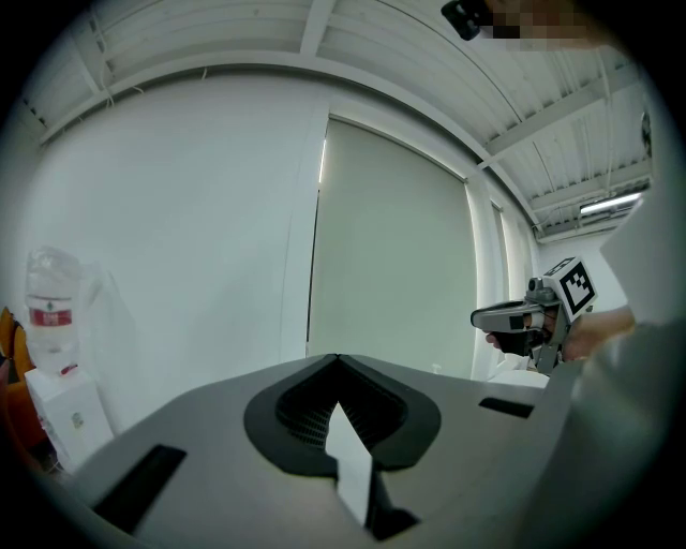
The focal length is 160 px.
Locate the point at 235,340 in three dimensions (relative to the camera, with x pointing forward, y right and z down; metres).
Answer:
(0.484, -0.377, 0.233)

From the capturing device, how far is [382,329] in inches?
33.16

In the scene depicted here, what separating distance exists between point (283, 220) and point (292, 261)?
0.550 ft

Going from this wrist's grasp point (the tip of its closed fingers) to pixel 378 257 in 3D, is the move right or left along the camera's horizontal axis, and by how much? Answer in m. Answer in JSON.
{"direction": "right", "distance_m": 0.196}

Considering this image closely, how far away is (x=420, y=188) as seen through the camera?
1113mm

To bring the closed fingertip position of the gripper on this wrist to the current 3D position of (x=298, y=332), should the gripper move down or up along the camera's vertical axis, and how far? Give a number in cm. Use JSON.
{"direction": "down", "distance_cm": 16.1}

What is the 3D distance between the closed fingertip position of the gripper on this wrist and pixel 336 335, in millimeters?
693

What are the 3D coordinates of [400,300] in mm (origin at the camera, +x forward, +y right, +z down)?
(905, 336, 156)

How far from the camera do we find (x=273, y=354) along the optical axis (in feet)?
1.706

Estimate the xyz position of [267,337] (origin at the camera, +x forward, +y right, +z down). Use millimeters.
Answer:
(523, -267, 224)

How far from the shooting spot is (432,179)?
119.5cm

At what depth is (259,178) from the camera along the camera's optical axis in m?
0.579

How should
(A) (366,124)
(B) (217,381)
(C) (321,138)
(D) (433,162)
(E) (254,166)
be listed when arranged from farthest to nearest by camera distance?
1. (D) (433,162)
2. (A) (366,124)
3. (C) (321,138)
4. (E) (254,166)
5. (B) (217,381)

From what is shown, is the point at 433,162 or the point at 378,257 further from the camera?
the point at 433,162

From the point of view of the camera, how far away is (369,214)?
909 mm

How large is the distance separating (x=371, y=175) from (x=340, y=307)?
0.859 metres

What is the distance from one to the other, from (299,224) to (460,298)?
4.167ft

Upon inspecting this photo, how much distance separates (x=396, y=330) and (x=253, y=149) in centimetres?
118.6

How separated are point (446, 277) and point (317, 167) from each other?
1.100 metres

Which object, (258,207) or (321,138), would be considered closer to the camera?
(258,207)

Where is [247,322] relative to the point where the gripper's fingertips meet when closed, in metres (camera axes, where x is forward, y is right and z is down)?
(0.396, -0.342, 0.115)

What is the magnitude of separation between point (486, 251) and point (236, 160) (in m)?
1.971

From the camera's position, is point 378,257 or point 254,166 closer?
point 254,166

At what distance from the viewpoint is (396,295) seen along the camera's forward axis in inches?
35.39

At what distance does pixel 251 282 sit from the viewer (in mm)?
529

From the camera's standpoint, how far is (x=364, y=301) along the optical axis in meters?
0.828

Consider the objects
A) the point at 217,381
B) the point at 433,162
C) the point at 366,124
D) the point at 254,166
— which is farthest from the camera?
the point at 433,162
